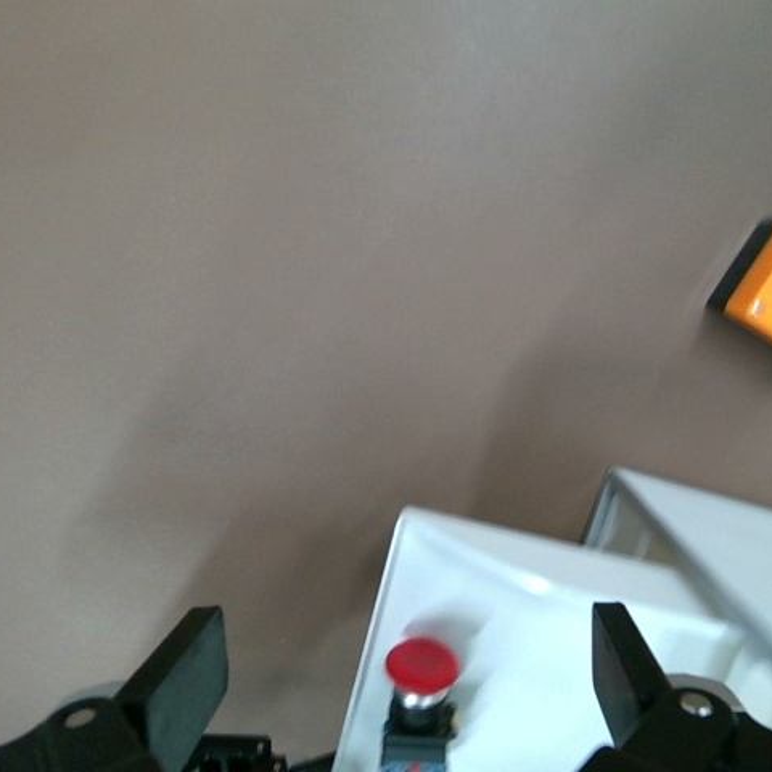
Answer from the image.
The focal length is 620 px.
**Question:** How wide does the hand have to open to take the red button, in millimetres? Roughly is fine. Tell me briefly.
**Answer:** My estimate is 37 millimetres.

